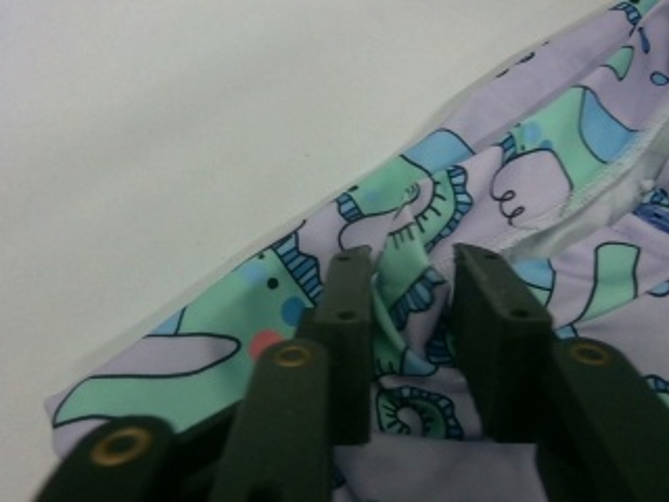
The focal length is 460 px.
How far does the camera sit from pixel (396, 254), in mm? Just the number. 93
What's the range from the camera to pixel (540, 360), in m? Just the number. 0.067
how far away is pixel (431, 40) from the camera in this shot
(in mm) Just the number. 138
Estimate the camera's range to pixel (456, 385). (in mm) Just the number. 84
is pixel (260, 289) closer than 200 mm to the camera yes
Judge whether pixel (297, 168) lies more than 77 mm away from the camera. yes
